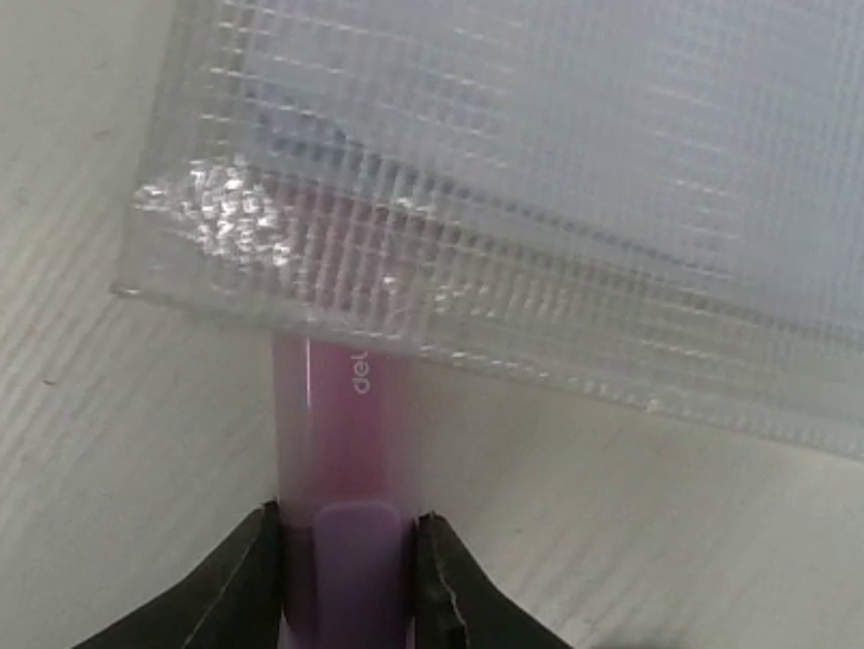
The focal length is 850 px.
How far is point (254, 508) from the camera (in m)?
0.149
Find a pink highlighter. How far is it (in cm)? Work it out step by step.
Pixel: (349, 501)
Opposite edges: (287, 544), (411, 540)
Apparent size = √((411 − 287)² + (544 − 540)²) = 124 px
Physical size ≈ 2.0 cm
Depth = focal length × physical size ÷ apparent size = 850 × 2.0 ÷ 124 = 13.7 cm
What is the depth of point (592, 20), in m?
0.145
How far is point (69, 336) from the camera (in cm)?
14.3
